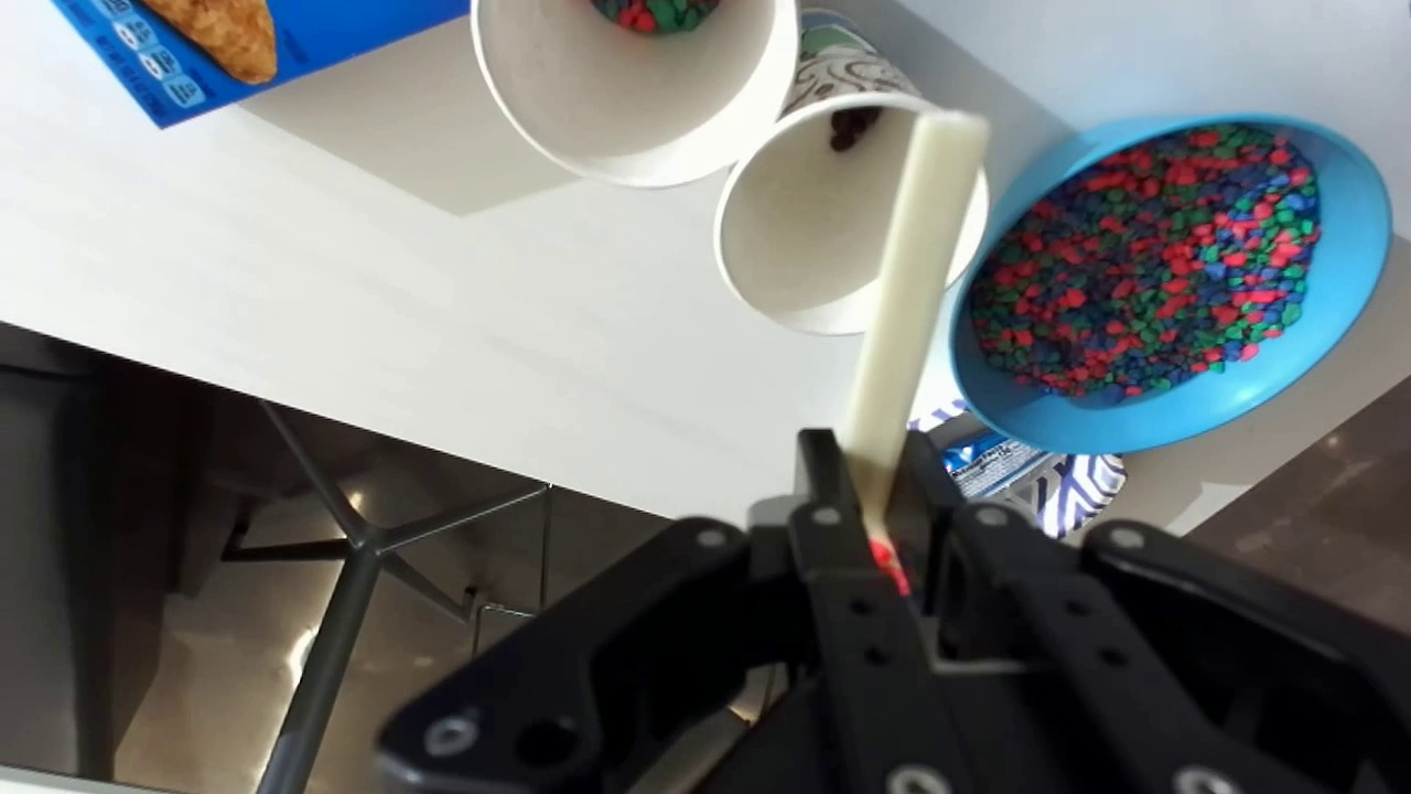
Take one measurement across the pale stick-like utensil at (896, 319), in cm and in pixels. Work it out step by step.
Actual size ≈ 1.1 cm
Endpoints: (875, 314), (934, 329)
Apparent size = √((934 − 875)² + (329 − 314)²) = 61 px
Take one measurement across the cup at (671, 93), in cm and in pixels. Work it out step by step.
Actual size ≈ 8.4 cm
Endpoints: (492, 93), (787, 93)
Apparent size = 787 − 492 = 295 px
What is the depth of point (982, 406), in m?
0.384
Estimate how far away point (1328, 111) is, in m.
0.351
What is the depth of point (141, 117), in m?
0.349
